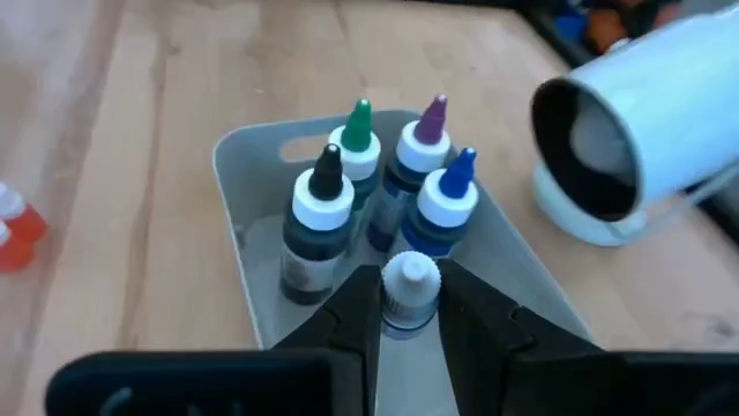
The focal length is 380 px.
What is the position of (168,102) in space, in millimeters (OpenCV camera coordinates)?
(-175, -93, 320)

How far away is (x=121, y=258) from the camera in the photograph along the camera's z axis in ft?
0.751

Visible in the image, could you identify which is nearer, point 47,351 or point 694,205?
point 47,351

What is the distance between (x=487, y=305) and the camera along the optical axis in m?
0.075

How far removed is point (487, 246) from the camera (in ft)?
0.696

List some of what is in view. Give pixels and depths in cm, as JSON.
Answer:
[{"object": "whitish-capped bottle", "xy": [411, 288], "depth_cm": 9.0}]

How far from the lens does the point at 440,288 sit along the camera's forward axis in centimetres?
9.3

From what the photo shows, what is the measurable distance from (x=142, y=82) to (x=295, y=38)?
16.7 centimetres

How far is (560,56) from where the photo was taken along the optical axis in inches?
20.06

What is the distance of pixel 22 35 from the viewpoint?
336mm

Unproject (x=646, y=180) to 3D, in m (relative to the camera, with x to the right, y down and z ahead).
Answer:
(0.157, -0.017, 0.212)

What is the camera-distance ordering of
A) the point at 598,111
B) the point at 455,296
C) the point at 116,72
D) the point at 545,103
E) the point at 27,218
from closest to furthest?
the point at 455,296
the point at 27,218
the point at 598,111
the point at 545,103
the point at 116,72

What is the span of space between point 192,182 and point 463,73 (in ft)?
1.059

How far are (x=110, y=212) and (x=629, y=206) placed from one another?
0.337 meters

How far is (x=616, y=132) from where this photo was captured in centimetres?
24.1

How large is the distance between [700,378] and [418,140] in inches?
6.55

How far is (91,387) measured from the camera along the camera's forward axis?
3.6 cm

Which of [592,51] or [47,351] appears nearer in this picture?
[47,351]
